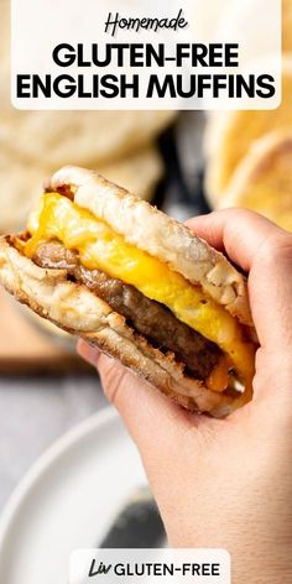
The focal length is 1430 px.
What distance separates the sausage patty from the camera? 49.1 cm
